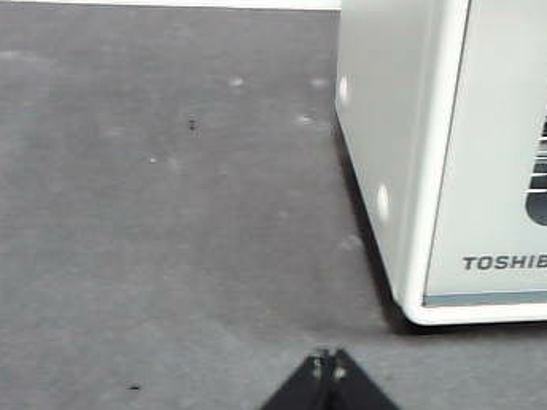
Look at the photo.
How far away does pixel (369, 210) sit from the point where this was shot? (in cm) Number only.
33.2
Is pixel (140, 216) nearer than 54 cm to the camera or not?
Yes.
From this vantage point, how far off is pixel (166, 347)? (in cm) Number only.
30.2
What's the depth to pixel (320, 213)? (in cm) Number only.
39.2
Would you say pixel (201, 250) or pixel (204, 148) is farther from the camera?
pixel (204, 148)
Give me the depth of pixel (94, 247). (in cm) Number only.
36.3
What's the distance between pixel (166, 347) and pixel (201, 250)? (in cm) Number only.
7.2
